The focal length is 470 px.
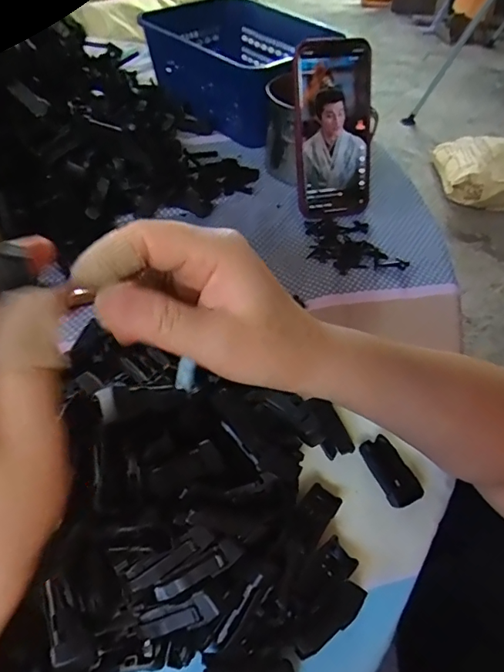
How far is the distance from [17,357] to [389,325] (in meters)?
0.31

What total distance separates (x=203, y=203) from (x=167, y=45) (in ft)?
0.95

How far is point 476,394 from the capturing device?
278 mm

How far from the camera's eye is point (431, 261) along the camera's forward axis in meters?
0.46

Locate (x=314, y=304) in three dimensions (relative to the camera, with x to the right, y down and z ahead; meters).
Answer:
(0.055, -0.027, 0.411)

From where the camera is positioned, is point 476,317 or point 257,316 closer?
point 257,316

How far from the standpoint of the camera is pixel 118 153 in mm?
447

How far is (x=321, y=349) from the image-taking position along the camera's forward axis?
219mm

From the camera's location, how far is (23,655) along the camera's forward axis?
23.3 cm

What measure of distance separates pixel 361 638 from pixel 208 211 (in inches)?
15.56

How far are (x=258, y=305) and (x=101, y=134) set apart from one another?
333mm

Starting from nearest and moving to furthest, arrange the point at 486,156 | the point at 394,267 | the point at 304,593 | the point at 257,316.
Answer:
1. the point at 257,316
2. the point at 304,593
3. the point at 394,267
4. the point at 486,156

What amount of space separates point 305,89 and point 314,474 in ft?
1.18

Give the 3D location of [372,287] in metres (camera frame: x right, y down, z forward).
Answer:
(0.110, -0.044, 0.432)

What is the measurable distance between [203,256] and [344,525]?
0.651 feet

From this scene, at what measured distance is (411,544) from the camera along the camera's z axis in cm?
28.9

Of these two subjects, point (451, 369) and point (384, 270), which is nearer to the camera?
point (451, 369)

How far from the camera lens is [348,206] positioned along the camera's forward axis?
506 mm

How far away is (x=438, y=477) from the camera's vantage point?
0.32m

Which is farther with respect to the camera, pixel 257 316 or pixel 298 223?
pixel 298 223

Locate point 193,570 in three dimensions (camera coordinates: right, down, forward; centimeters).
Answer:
(-2.8, 11.1, 22.4)

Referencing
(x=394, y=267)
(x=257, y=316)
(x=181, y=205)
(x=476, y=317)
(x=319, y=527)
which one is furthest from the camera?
(x=476, y=317)

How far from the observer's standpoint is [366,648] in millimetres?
259
